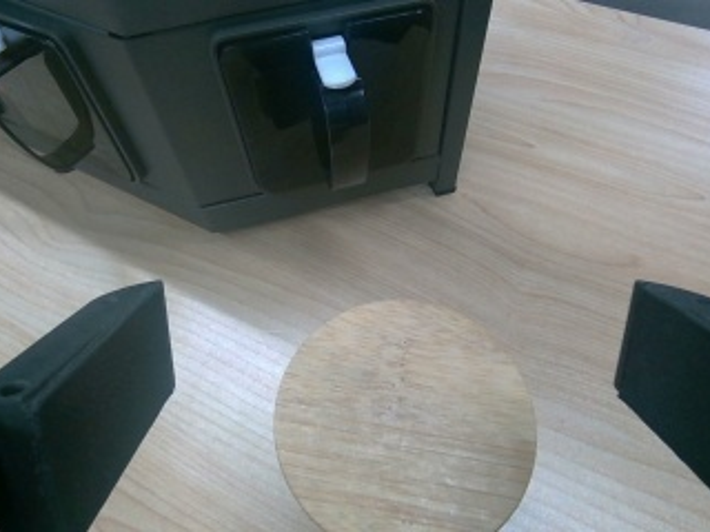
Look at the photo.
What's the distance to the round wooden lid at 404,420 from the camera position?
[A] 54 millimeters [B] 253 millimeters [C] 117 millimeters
[C]

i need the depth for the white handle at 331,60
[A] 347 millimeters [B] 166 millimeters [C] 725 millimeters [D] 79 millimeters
[B]

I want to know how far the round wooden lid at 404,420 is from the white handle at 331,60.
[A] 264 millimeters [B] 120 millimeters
[B]

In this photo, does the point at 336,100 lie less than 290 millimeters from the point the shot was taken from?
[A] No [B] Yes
[B]

